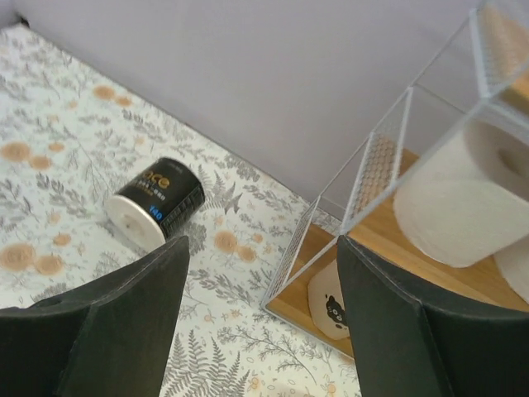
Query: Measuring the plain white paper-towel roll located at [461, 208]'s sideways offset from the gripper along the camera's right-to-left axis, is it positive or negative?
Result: Negative
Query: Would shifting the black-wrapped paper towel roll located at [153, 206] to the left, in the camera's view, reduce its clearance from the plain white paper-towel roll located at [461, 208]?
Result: No
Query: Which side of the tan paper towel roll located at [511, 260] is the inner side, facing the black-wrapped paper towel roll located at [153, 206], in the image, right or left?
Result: Left
